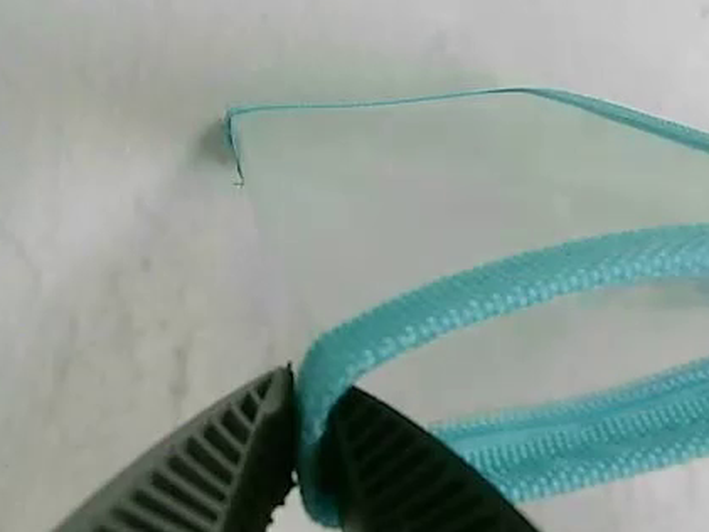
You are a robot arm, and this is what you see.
camera range to the point at (236, 238) (cm): 30.7
the point at (450, 394) camera range (cm): 31.4
distance from camera to the point at (106, 448) (cm): 29.2
real distance the point at (393, 105) to the point at (106, 448) (cm): 17.9
the point at (287, 47) observed depth (cm): 31.8
